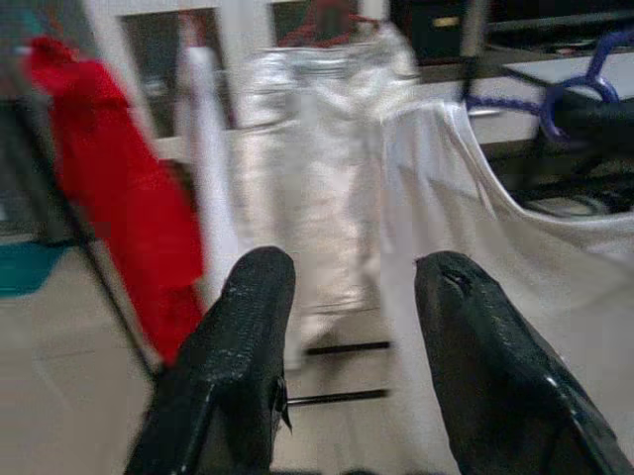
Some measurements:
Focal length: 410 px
As the crow flies, the surface at (120, 110) to the surface at (244, 17) is 24 inches.
Comparing how far the surface at (120, 110) and the surface at (244, 17) are from the camera, the farther is the surface at (244, 17).
The surface at (241, 23) is at a depth of 37 inches.
